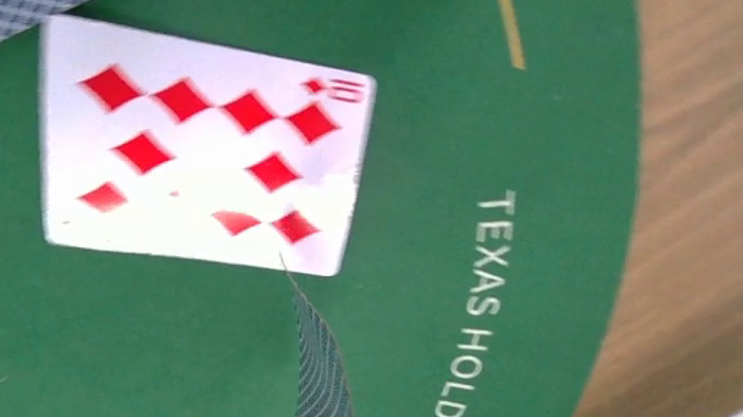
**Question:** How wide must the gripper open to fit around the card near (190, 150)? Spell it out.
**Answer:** six centimetres

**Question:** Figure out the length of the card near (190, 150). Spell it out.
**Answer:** nine centimetres

